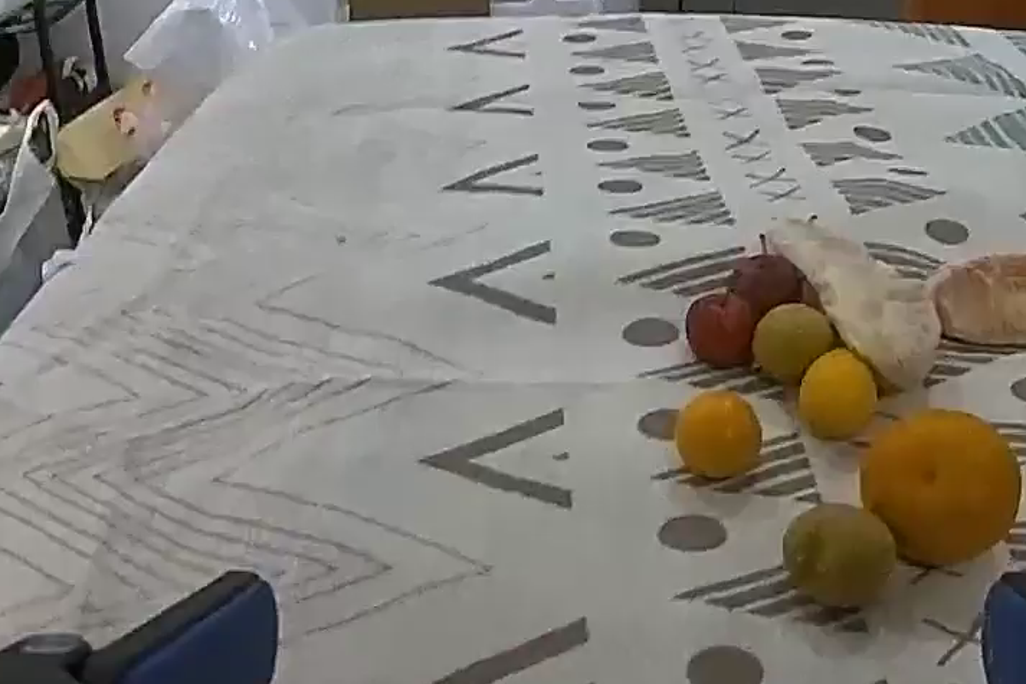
### How much jaw opening does the round orange at (936, 480) require in cm? Leave out the unit.
4

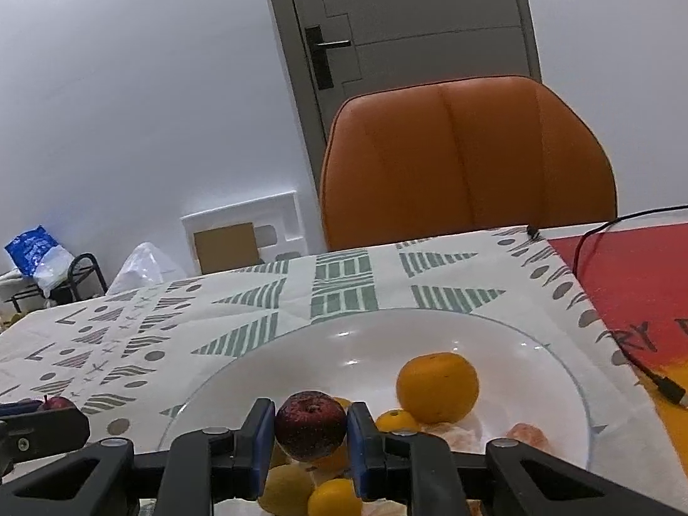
### How much jaw opening does the yellow fruit at (434, 387) require in cm? Leave out the unit.
4

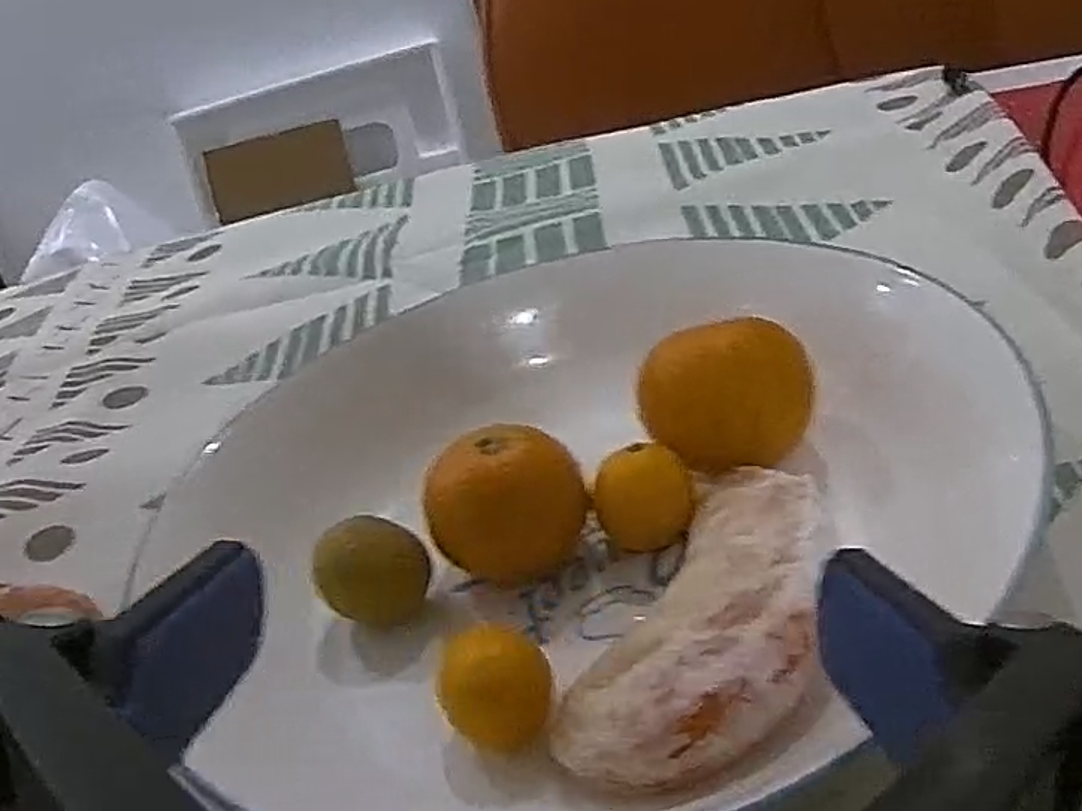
### How much jaw opening does the yellow-green fruit at (372, 572) require in cm? Leave out the unit.
3

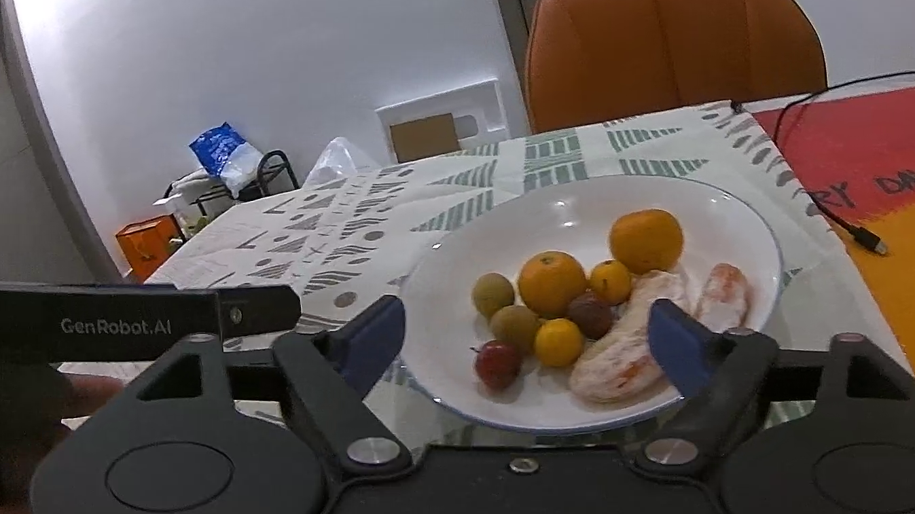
### How much jaw opening does the red fruit at (496, 362) require in cm? Leave out the unit.
2

